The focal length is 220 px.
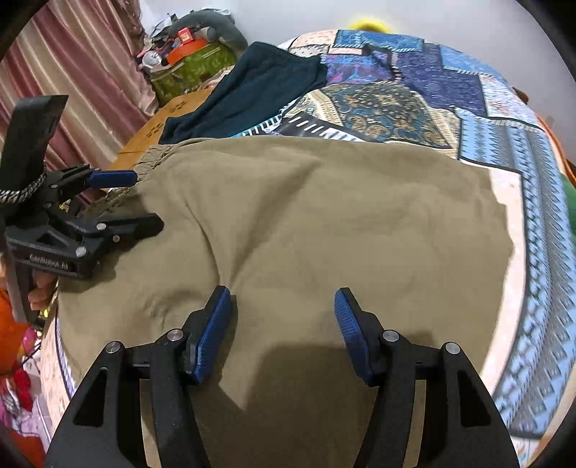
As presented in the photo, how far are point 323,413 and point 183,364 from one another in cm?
7.1

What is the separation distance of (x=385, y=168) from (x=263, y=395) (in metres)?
0.19

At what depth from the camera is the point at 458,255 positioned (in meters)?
0.12

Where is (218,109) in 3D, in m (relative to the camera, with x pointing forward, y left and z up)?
(0.350, 0.116, 0.239)

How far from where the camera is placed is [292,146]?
19.6 centimetres

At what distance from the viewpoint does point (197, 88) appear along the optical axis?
45.52 inches

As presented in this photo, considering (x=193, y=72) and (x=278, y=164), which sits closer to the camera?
(x=278, y=164)

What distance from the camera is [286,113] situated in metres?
0.26

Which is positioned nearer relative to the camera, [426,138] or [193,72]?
[426,138]

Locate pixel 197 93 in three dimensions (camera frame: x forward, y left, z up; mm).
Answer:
(668, 318, 548)

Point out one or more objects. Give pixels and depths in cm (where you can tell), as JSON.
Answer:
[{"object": "curtain", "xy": [72, 71]}, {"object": "patchwork bedspread", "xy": [413, 89]}, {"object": "wooden board", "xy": [162, 121]}, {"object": "dark teal garment", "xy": [251, 94], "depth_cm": 34.6}, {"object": "green bag", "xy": [191, 68], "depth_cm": 101.8}]

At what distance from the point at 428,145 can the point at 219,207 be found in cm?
24.5

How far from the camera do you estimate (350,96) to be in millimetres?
234

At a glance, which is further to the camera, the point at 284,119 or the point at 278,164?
the point at 284,119

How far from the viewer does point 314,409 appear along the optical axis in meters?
0.09

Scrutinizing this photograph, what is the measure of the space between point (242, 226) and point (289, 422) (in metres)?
0.12

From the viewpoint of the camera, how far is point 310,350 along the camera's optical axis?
0.340 feet

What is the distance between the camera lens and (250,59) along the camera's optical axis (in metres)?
0.34
